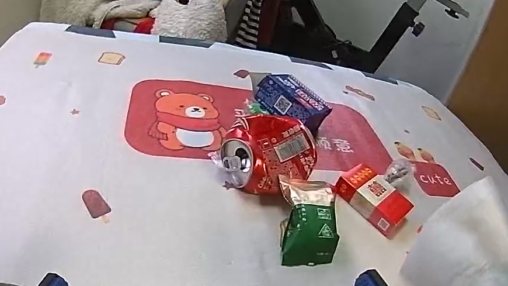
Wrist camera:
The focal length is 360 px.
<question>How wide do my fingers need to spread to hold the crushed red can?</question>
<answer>109 millimetres</answer>
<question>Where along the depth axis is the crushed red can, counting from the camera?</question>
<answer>389 millimetres</answer>
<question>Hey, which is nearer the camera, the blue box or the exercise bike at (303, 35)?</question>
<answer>The blue box</answer>
